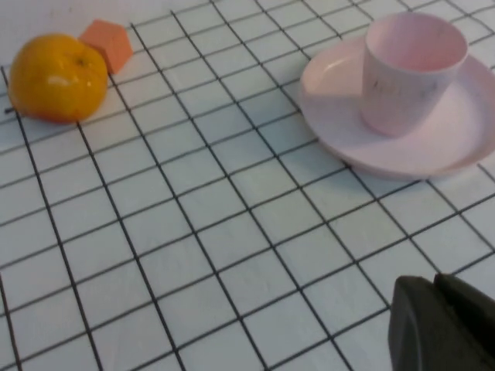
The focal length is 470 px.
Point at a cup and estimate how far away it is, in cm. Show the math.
Location: (411, 73)
Edges: (365, 49), (442, 94)
Size in the image = sqrt((442 - 365)**2 + (94 - 49)**2) = 89 px
Actual size ~ 7.1 cm
Depth = focal length * actual size / size in the image = 470 * 7.1 / 89 = 37.5 cm
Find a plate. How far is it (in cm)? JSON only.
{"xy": [456, 131], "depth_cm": 42.1}
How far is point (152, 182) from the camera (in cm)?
40.0
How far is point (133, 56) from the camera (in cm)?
50.0
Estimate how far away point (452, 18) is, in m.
0.529
